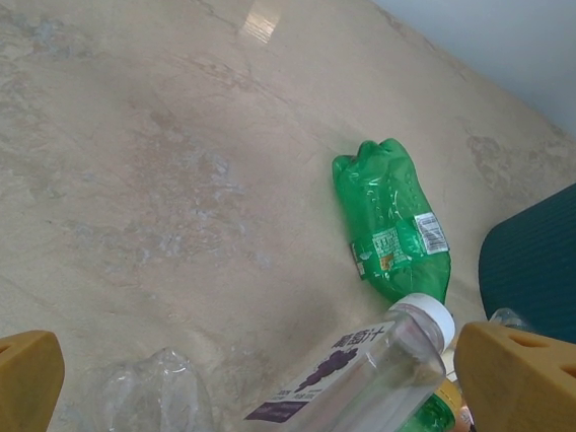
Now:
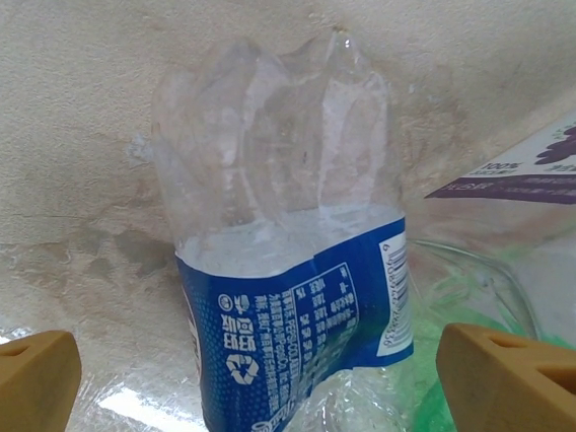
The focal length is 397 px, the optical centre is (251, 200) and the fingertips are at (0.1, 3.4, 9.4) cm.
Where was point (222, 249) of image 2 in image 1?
out of view
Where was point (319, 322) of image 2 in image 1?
out of view
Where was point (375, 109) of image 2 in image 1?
[190, 381]
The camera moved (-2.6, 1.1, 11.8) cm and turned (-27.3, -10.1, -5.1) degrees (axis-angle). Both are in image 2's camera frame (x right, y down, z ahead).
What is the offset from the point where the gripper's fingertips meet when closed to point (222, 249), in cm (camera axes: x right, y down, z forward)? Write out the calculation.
Same point in image 1: out of view, so can't triangulate
Estimated depth ~ 8.2 cm
Right of the camera = (x - centre x) * depth / focal length = (222 - 251) * 8.2 / 397 = -0.6 cm
Down from the camera = (y - centre y) * depth / focal length = (249 - 200) * 8.2 / 397 = 1.0 cm
From the fingertips = (right, down, depth) - fingertips = (-0.6, 1.0, 8.2) - (0.1, 3.4, 9.4) = (-0.7, -2.4, -1.2) cm
Between the fingers? no
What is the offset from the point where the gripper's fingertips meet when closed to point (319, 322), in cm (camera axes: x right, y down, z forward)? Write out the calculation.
Same point in image 1: out of view, so can't triangulate
Estimated depth ~ 8.3 cm
Right of the camera = (x - centre x) * depth / focal length = (319 - 251) * 8.3 / 397 = 1.4 cm
Down from the camera = (y - centre y) * depth / focal length = (322 - 200) * 8.3 / 397 = 2.6 cm
From the fingertips = (right, down, depth) - fingertips = (1.4, 2.6, 8.3) - (0.1, 3.4, 9.4) = (1.3, -0.8, -1.1) cm
Between the fingers? maybe
